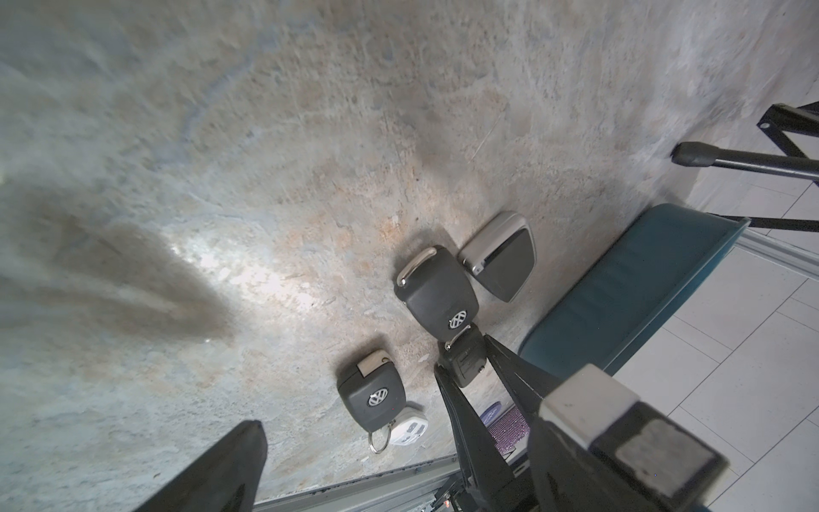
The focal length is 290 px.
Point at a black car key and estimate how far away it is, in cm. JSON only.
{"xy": [433, 289], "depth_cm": 13.3}
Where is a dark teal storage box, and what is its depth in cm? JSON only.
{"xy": [663, 257], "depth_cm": 25.7}
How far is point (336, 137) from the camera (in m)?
0.088
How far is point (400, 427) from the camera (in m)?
0.213
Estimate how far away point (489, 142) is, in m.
0.124
